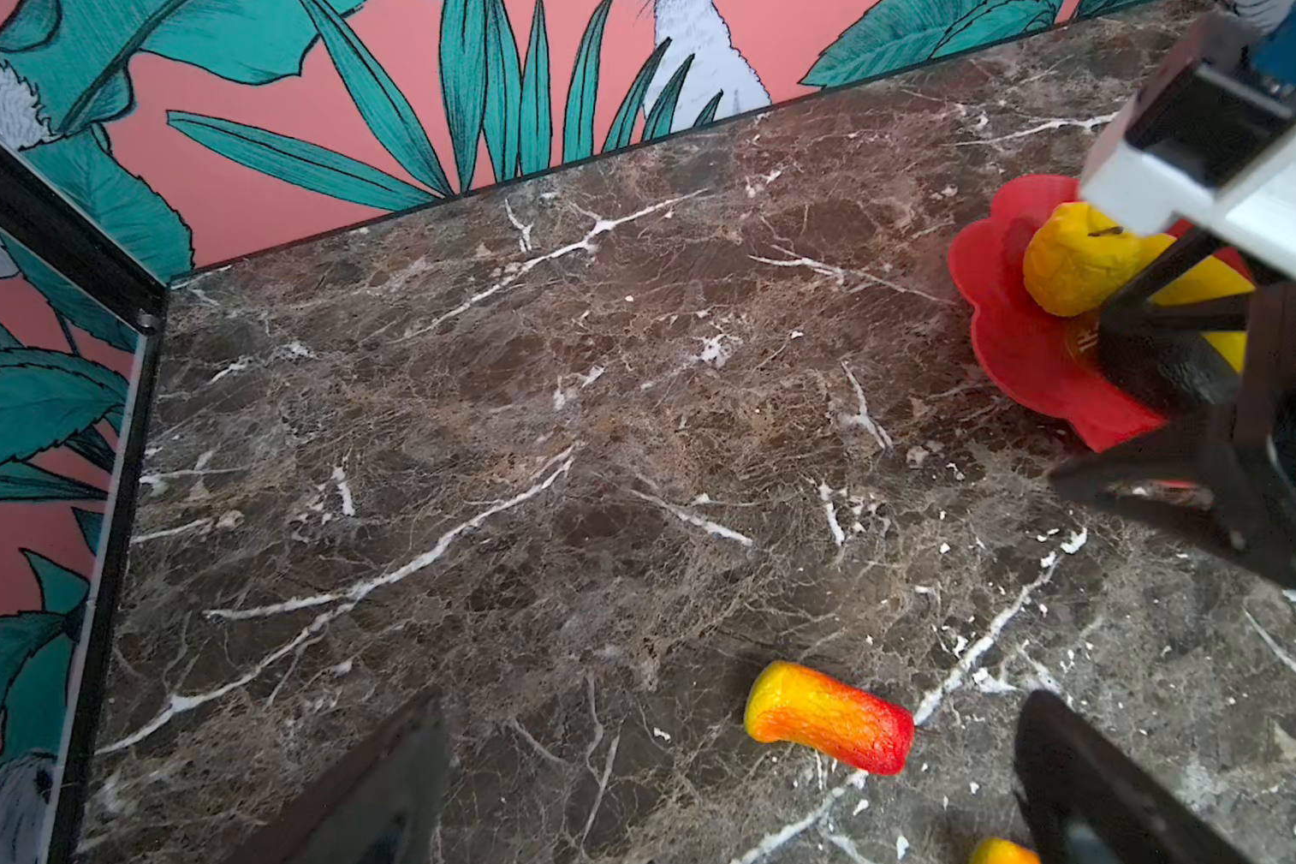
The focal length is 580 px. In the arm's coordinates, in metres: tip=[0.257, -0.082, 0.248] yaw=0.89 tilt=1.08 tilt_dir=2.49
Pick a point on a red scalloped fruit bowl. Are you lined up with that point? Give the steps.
Red scalloped fruit bowl: at (1021, 337)
Where the gripper would land if lowered vertically: (748, 795)
Error right in the image ≈ 0.190 m
Error up in the image ≈ 0.237 m
Image right, in the arm's axes = (cos(yaw), sin(yaw)) = (cos(0.89), sin(0.89)) = (0.629, 0.777)
Image up, in the arm's axes = (-sin(yaw), cos(yaw)) = (-0.777, 0.629)
Move = error right × image right + error up × image up = 0.190 × (0.629, 0.777) + 0.237 × (-0.777, 0.629) = (-0.065, 0.297) m
Goal = tip + move = (0.257, -0.082) + (-0.065, 0.297) = (0.192, 0.215) m
Distance to move = √((-0.065)² + 0.297²) = 0.304 m
Lined up (within 0.02 m)? 0.304 ≥ 0.02, so no
